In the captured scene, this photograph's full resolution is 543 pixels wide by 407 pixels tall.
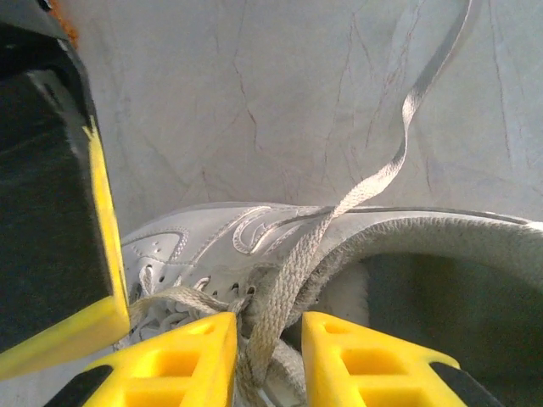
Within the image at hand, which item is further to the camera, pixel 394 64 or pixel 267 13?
pixel 267 13

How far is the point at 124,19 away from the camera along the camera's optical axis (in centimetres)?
29.0

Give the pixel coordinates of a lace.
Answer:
[373,181]

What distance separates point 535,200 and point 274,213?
4.97 inches

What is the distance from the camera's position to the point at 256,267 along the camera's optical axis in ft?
0.39

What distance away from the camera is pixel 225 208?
199mm

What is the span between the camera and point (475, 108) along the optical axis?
0.17 meters

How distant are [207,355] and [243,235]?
3.46 inches

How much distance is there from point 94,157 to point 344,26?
18.7 cm

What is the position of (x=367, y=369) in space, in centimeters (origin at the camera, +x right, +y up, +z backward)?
(2.2, -3.6, -7.3)

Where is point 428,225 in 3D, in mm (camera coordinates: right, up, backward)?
(49, -7, -102)

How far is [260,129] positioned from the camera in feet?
0.74

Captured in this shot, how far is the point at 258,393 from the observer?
0.10 m

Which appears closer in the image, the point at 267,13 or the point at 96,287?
the point at 96,287

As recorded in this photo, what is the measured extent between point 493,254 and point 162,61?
0.866 ft

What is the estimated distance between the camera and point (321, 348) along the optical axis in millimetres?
70

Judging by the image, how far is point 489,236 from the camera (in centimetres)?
9.2

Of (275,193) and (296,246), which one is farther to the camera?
(275,193)
